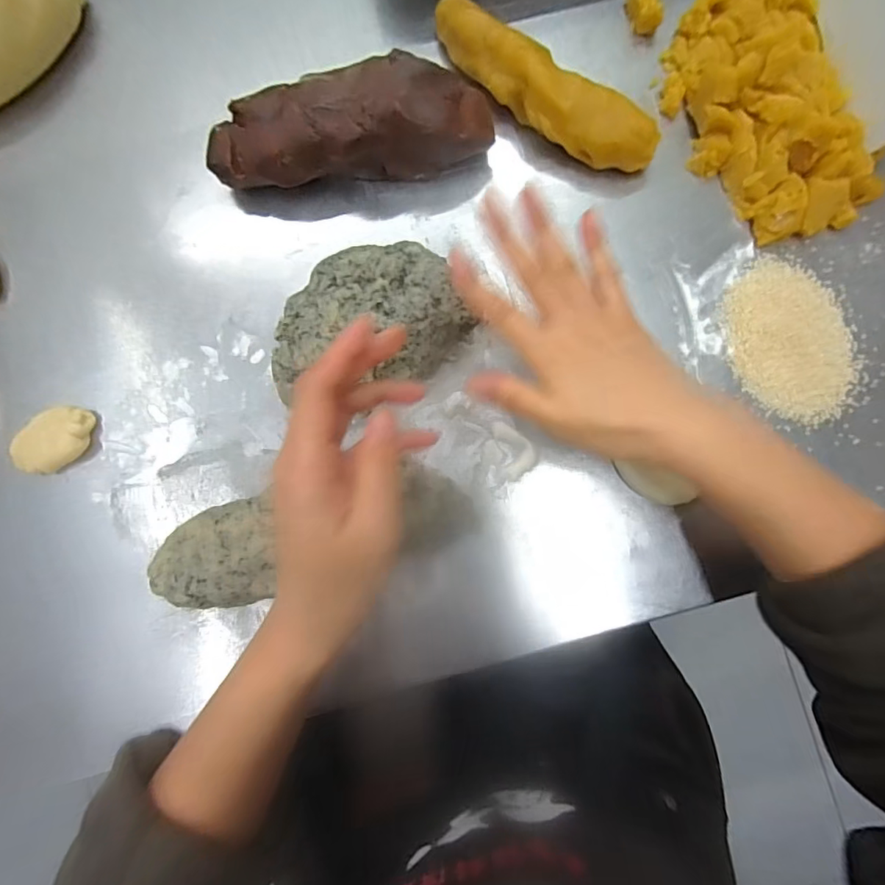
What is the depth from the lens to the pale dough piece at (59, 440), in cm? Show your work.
Opposite edges: (12, 463), (97, 416)
Real span across the view ≈ 6.9 cm
Apparent span = √((97 − 12)² + (463 − 416)²) = 97 px
Focal length ≈ 490 px
Depth = focal length × real span ÷ apparent span = 490 × 6.9 ÷ 97 = 34.9 cm
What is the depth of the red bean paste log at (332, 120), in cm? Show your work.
Opposite edges: (209, 133), (493, 115)
Real span across the view ≈ 20.0 cm
Apparent span = √((493 − 209)² + (133 − 115)²) = 285 px
Depth = focal length × real span ÷ apparent span = 490 × 20.0 ÷ 285 = 34.4 cm
